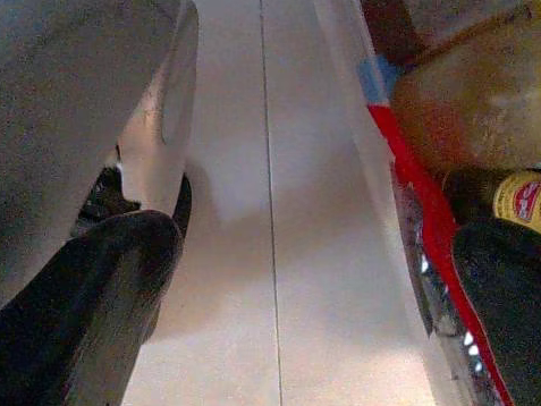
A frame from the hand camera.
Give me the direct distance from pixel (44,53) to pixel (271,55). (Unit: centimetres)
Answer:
49.8 cm
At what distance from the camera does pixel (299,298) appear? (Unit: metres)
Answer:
0.553 m
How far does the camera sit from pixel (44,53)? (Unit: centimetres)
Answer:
9.8 cm
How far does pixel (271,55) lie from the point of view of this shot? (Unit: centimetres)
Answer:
57.0 cm
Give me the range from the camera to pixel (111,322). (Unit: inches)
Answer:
2.8 in
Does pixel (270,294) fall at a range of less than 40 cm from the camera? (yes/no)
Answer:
no
